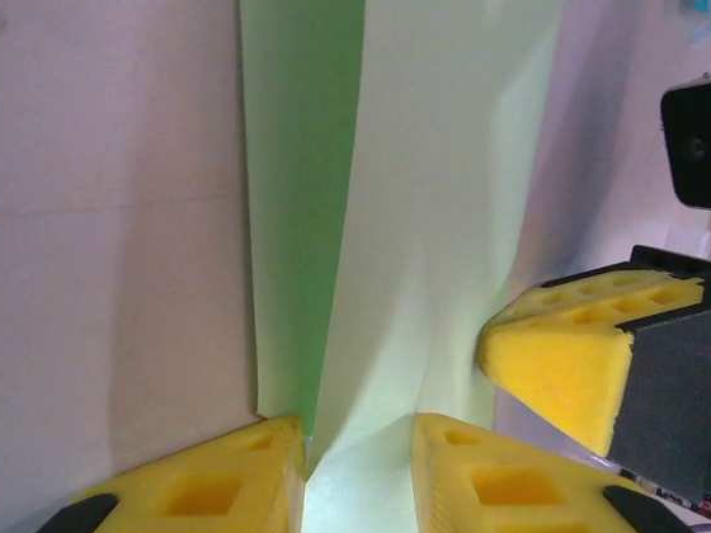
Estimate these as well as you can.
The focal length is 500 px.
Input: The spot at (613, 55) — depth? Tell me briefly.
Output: That's 18.3 cm.
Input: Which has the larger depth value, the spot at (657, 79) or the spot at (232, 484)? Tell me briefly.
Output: Probably the spot at (657, 79).
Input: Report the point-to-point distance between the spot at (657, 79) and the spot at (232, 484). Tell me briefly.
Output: approx 26.2 cm
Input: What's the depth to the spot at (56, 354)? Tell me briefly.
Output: It's roughly 6.0 cm from the lens.
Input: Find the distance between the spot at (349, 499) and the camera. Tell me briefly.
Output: 11.6 cm.
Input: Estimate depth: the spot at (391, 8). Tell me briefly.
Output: It's 8.3 cm away.
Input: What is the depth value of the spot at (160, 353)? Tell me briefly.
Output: I'd say 7.1 cm.
